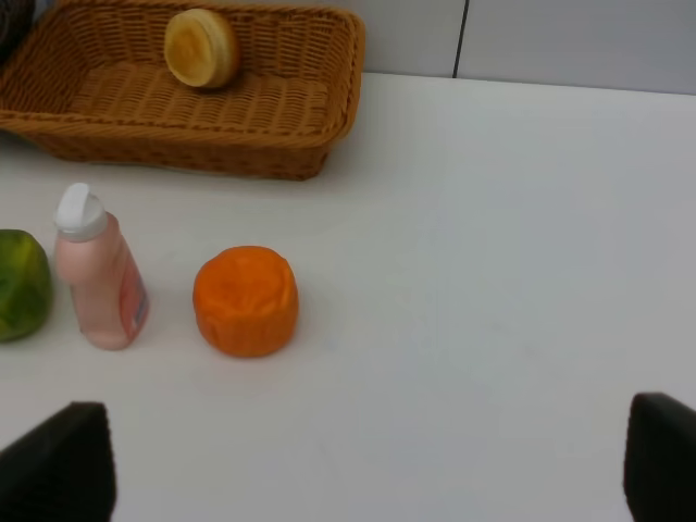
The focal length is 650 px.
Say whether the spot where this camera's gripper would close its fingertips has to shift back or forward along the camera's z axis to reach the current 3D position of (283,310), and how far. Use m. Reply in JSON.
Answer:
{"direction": "forward", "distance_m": 0.278}

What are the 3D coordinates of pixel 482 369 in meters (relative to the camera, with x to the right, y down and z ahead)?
(0.088, 0.067, 0.424)

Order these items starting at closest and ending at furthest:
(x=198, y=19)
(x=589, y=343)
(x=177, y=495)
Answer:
(x=177, y=495)
(x=589, y=343)
(x=198, y=19)

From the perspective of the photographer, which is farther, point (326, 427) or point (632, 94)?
point (632, 94)

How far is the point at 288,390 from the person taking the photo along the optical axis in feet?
1.354

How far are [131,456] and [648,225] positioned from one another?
40.6cm

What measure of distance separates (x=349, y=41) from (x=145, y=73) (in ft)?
0.679

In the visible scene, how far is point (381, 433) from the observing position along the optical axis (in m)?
0.393

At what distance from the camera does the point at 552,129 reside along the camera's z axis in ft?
1.947

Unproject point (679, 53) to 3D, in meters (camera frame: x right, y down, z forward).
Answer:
(0.302, -0.192, 0.600)

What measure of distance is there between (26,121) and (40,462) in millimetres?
464

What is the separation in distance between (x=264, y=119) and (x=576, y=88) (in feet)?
0.989

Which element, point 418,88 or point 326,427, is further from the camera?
point 418,88

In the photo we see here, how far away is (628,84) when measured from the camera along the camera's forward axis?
630 mm

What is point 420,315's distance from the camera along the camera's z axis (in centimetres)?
45.3

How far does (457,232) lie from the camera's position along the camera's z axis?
1.663 feet

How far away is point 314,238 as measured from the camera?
19.76 inches

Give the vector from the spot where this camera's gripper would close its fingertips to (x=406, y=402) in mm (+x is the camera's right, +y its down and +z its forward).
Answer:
(32, 55, 287)

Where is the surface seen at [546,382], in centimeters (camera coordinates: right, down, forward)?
(12.7, 7.4, 41.8)

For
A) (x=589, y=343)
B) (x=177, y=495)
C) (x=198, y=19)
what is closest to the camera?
(x=177, y=495)

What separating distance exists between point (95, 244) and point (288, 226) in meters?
0.171

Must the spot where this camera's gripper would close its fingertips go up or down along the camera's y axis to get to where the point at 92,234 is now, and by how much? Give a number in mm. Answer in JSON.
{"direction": "up", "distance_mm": 48}

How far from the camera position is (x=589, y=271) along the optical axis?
18.93 inches

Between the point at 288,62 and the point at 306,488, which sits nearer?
the point at 306,488

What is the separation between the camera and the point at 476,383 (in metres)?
0.417

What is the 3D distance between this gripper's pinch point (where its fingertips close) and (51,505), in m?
0.053

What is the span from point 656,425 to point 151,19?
613mm
